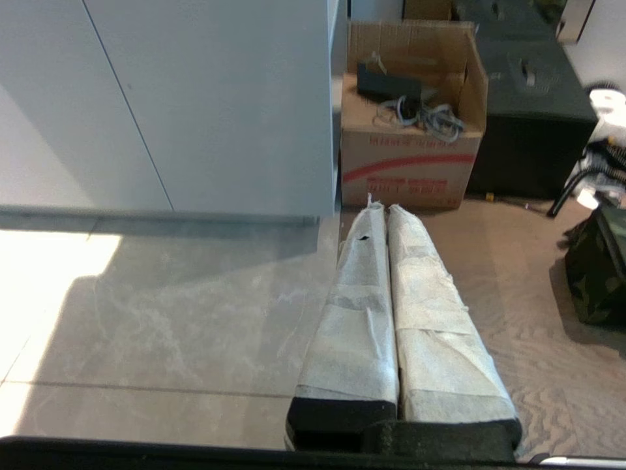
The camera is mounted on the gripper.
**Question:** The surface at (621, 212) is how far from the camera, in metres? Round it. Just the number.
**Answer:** 0.78

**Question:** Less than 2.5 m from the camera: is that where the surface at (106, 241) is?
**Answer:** yes

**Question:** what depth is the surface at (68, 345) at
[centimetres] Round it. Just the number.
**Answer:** 87

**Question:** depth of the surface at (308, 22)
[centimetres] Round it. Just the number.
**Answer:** 60

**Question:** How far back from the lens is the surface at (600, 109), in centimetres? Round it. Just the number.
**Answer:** 112

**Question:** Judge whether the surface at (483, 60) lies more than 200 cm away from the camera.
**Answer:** no

